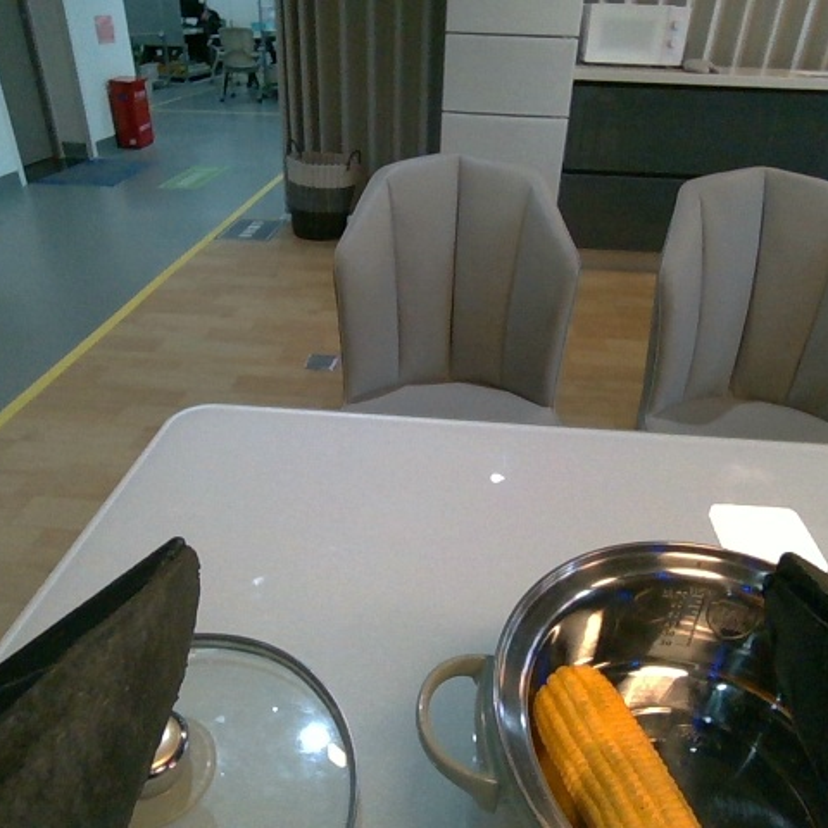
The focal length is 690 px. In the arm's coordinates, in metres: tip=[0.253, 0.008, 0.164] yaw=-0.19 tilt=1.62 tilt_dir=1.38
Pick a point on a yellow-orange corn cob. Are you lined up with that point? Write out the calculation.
Yellow-orange corn cob: pixel (618, 784)
Where the gripper would land, going straight down: below the image
Error right in the image ≈ 0.091 m
Error up in the image ≈ 0.122 m
Image right, in the arm's axes = (cos(yaw), sin(yaw)) = (cos(-0.19), sin(-0.19)) = (0.982, -0.189)
Image up, in the arm's axes = (-sin(yaw), cos(yaw)) = (0.189, 0.982)
Move = error right × image right + error up × image up = 0.091 × (0.982, -0.189) + 0.122 × (0.189, 0.982) = (0.112, 0.103) m
Target = tip + move = (0.253, 0.008) + (0.112, 0.103) = (0.365, 0.111) m
Length of the move = √(0.112² + 0.103²) = 0.152 m
Lined up (within 0.02 m)? 0.152 ≥ 0.02, so no
